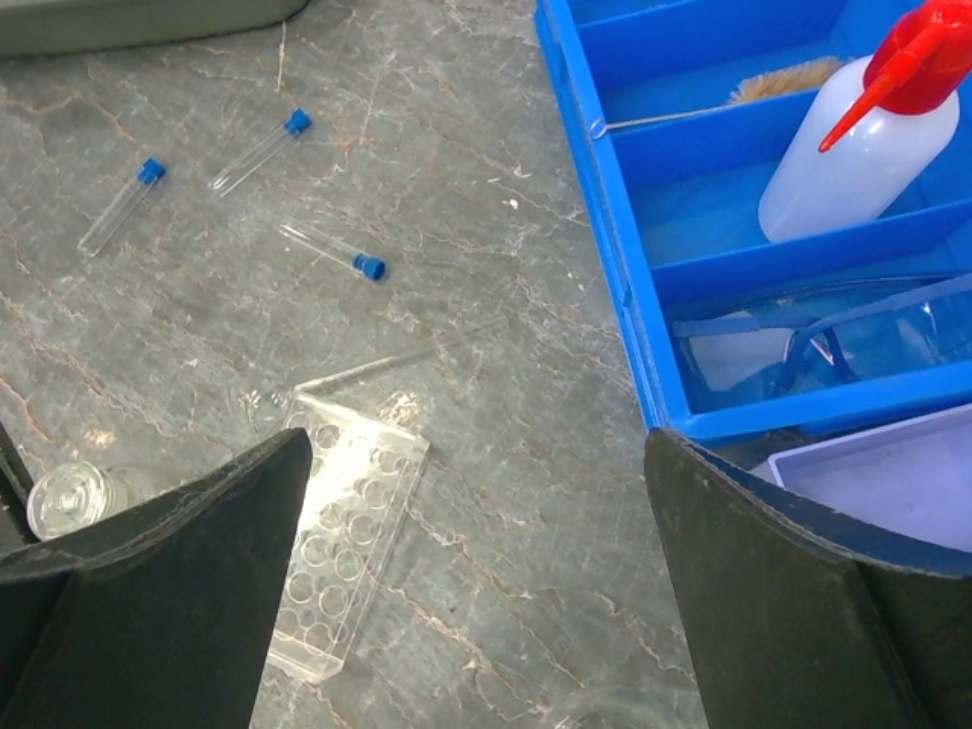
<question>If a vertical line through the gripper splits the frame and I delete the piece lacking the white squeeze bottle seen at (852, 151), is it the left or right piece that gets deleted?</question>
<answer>left</answer>
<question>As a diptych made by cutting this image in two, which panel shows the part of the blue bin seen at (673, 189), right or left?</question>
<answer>right</answer>
